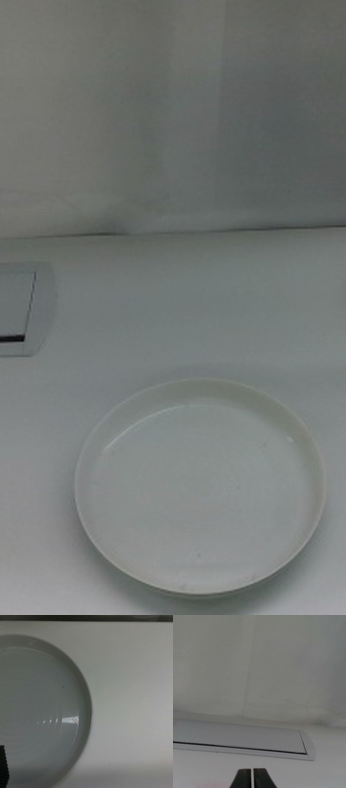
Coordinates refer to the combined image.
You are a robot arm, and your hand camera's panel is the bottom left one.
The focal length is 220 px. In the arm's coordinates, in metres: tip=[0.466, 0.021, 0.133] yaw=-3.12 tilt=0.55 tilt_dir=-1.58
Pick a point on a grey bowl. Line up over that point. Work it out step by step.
Grey bowl: pixel (8, 706)
Spot straight below the gripper: (93, 751)
Gap right in the picture ≈ -0.101 m
Gap up in the picture ≈ 0.052 m
Picture right, in the arm's axes = (cos(yaw), sin(yaw)) = (cos(-3.12), sin(-3.12)) = (-1.000, -0.022)
Picture up, in the arm's axes = (-sin(yaw), cos(yaw)) = (0.022, -1.000)
Move = gap right × picture right + gap up × picture up = -0.101 × (-1.000, -0.022) + 0.052 × (0.022, -1.000) = (0.102, -0.050) m
Goal = tip + move = (0.466, 0.021) + (0.102, -0.050) = (0.568, -0.029) m
Length of the move = √(0.102² + (-0.050)²) = 0.114 m
Lined up to begin with (within 0.02 m)? 0.114 ≥ 0.02, so no
